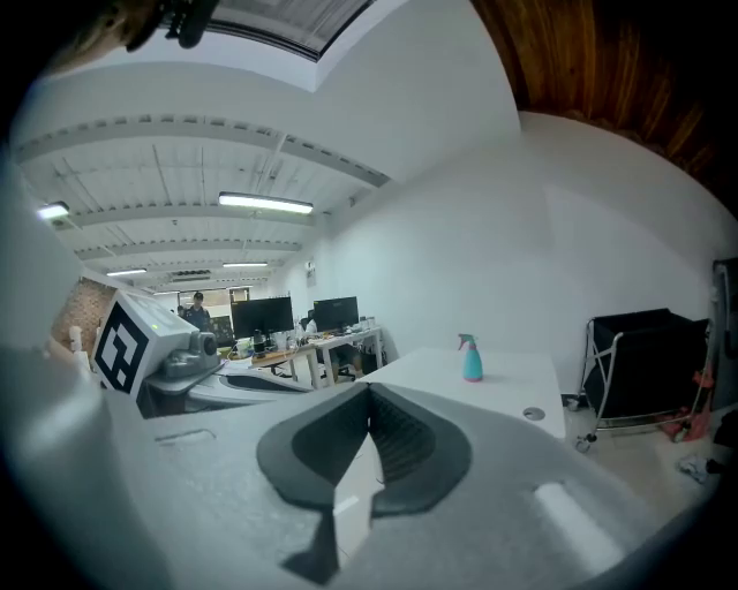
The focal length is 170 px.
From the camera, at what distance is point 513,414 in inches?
13.47

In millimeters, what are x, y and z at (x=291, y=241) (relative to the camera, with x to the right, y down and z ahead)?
(-1879, -1232, 3817)

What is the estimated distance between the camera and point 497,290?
1.272 metres

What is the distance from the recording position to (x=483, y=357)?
0.772 metres

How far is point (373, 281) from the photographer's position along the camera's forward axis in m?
2.283

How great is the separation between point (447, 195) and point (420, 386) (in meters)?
1.666

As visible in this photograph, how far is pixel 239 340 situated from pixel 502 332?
226.5cm

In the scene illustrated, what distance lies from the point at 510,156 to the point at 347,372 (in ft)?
9.797

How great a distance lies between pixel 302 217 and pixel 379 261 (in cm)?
173.0

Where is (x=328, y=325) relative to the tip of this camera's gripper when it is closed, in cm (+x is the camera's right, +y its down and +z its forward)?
(-45.2, 29.1, 171.7)

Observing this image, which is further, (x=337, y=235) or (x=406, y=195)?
(x=337, y=235)

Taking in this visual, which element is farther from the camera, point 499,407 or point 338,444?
point 499,407

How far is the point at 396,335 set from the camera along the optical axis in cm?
208.5

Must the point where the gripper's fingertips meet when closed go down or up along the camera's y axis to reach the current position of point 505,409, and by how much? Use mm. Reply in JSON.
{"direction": "down", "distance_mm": 284}

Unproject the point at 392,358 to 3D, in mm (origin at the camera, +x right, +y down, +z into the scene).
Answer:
(279, 841, 2149)

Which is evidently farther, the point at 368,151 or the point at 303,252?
the point at 303,252

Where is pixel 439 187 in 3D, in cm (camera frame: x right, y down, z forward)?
(69.1, -106.6, 152.3)

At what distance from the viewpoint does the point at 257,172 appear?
1.570 m

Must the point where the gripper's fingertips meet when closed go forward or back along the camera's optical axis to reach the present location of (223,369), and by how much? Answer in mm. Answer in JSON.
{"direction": "forward", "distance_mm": 23}

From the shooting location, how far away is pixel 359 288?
2477 mm

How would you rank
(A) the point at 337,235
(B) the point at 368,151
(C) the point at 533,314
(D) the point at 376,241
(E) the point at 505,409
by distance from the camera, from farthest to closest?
1. (A) the point at 337,235
2. (D) the point at 376,241
3. (B) the point at 368,151
4. (C) the point at 533,314
5. (E) the point at 505,409

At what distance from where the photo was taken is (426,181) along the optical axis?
1.618m

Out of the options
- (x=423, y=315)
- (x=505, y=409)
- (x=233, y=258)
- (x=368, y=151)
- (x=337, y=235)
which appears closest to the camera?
(x=505, y=409)

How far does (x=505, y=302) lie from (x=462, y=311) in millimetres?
386

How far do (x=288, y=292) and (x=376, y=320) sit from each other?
324.7cm

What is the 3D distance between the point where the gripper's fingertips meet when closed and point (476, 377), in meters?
0.669

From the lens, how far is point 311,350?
149.6 cm
